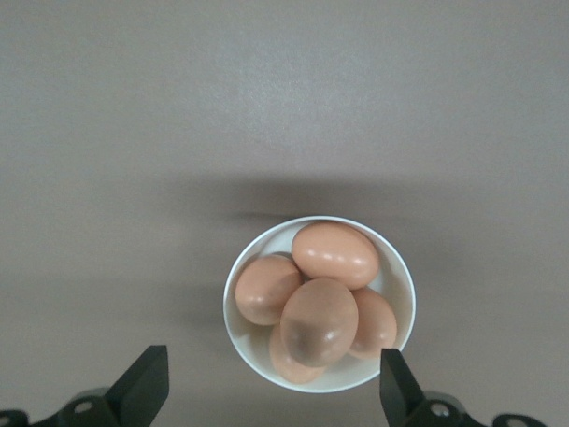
What left-right shift would put the TCP in line with the bowl seen at (396,279) in centimeters?
right 7.4 cm
Compute the distance along the gripper's forward axis from the finger tips to the bowl seen at (396,279). (Unit: centimeters)
7.6 cm
